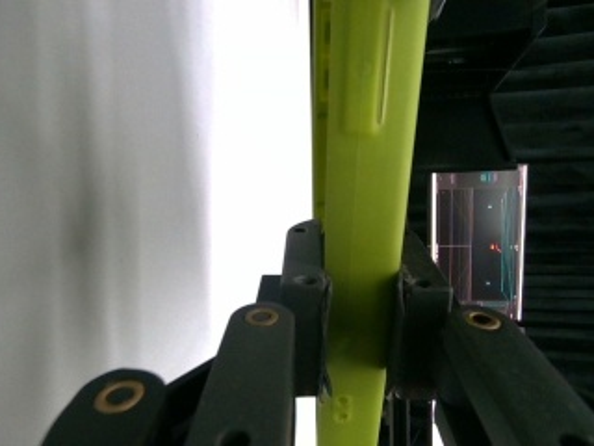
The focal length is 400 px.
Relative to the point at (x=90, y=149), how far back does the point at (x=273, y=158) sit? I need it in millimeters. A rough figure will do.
183 millimetres
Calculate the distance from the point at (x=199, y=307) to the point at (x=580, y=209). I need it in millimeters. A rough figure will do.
2423 millimetres
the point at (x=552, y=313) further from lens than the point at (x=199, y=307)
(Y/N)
Y
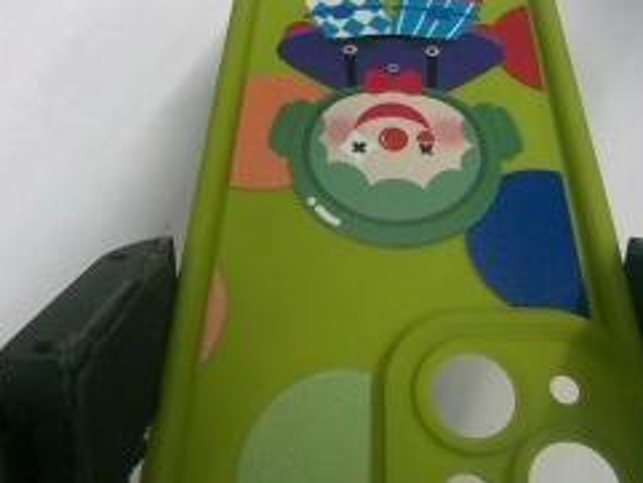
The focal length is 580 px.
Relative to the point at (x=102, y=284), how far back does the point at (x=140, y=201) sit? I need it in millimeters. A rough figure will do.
99 millimetres
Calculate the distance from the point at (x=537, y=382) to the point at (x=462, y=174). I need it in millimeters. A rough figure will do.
36 millimetres
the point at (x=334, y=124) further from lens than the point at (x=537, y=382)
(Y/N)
Y
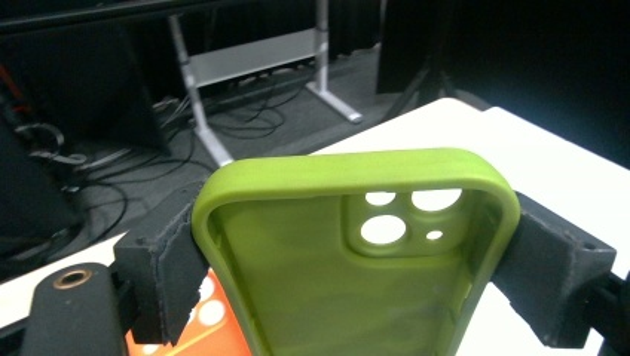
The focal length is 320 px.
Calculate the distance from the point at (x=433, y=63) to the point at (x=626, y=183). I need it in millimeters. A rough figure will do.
1255 millimetres
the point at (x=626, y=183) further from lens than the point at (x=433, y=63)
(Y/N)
N
